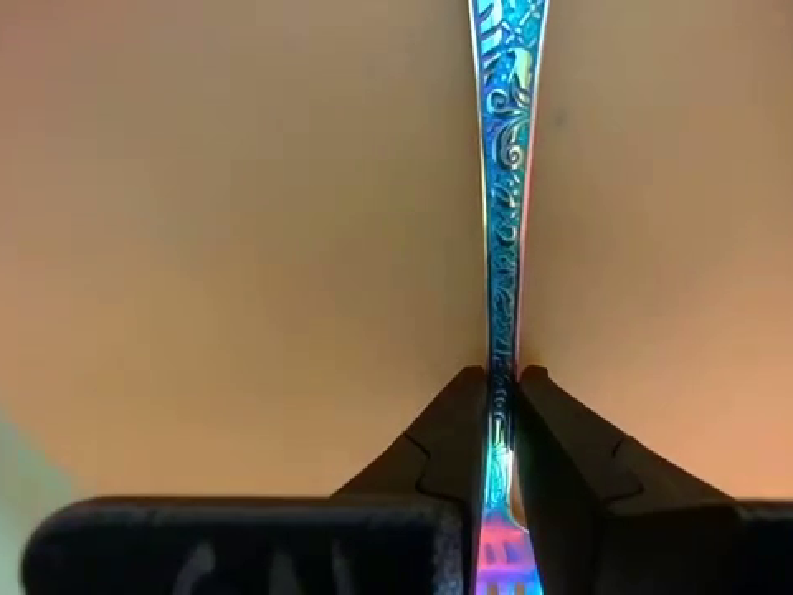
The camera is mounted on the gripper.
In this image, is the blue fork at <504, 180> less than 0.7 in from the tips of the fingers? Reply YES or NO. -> NO
